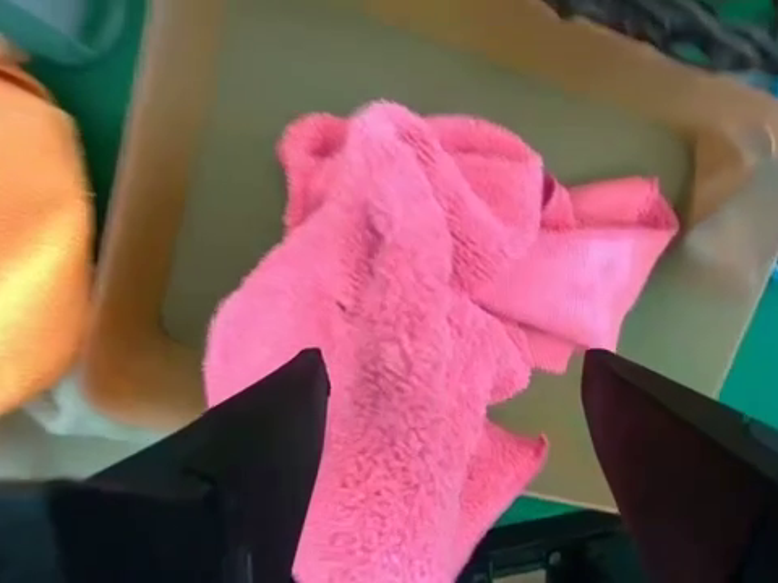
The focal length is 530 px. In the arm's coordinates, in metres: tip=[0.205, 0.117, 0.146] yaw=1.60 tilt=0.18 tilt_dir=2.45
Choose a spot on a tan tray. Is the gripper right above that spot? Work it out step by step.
Tan tray: pixel (733, 243)
Going straight down, the gripper lands at: (391, 259)
Gap right in the picture ≈ 0.155 m
Gap up in the picture ≈ 0.010 m
Picture right, in the arm's axes = (cos(yaw), sin(yaw)) = (cos(1.60), sin(1.60)) = (-0.029, 1.000)
Picture up, in the arm's axes = (-sin(yaw), cos(yaw)) = (-1.000, -0.029)
Move = gap right × picture right + gap up × picture up = 0.155 × (-0.029, 1.000) + 0.010 × (-1.000, -0.029) = (-0.014, 0.155) m
Target = tip + move = (0.205, 0.117) + (-0.014, 0.155) = (0.191, 0.272) m
Length of the move = √((-0.014)² + 0.155²) = 0.156 m
Lined up (within 0.02 m)? 0.156 ≥ 0.02, so no
